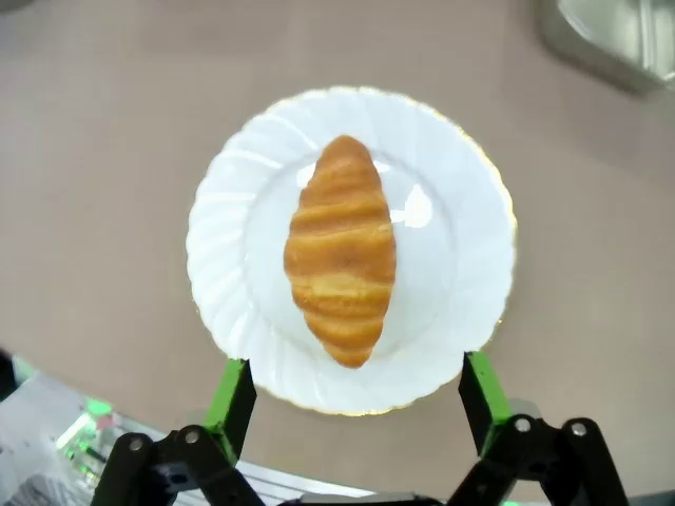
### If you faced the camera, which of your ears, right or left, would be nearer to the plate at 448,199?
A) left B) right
A

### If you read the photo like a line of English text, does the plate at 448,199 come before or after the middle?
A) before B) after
B

